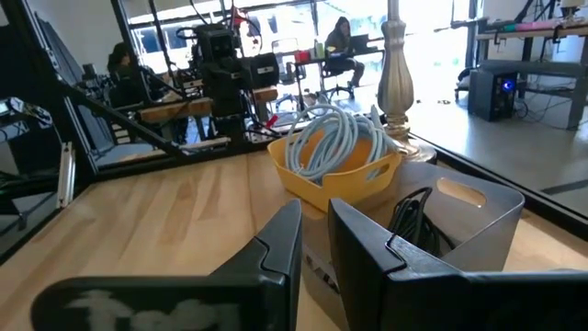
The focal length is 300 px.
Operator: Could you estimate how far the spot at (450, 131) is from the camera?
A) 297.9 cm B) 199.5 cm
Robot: A
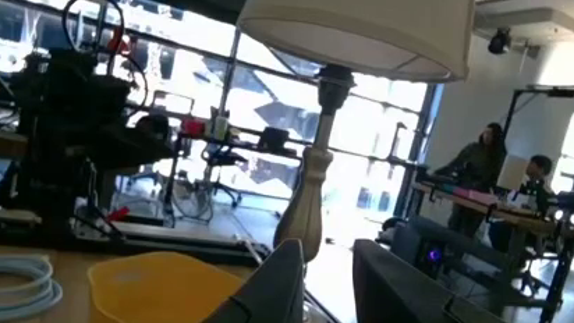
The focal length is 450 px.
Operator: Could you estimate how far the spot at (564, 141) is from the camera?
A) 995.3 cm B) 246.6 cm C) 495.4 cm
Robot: C
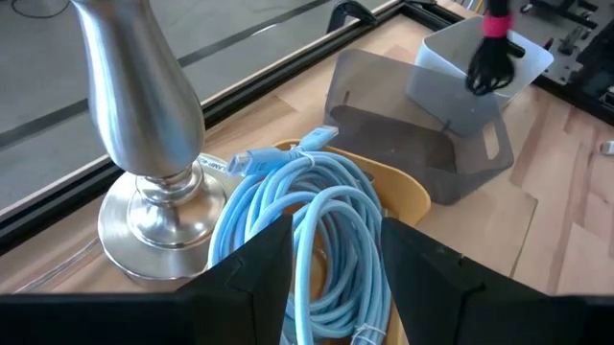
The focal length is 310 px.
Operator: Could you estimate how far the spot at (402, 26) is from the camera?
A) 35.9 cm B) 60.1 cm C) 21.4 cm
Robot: B
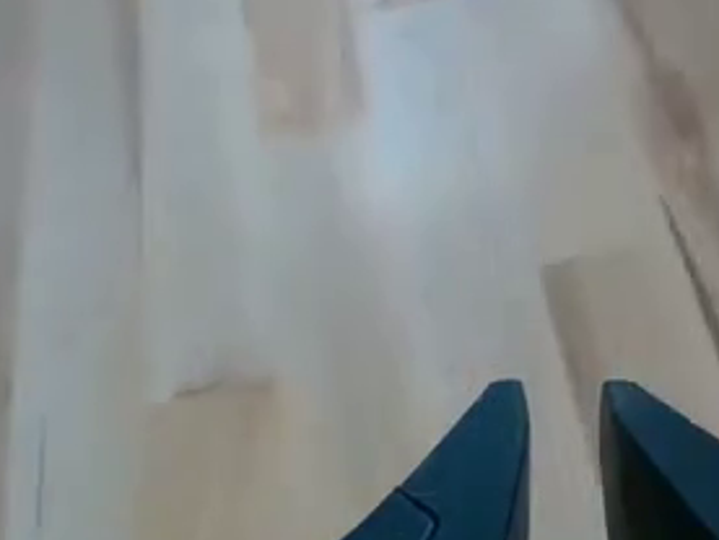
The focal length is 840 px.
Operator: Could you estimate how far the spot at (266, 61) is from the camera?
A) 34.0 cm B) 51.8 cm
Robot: A
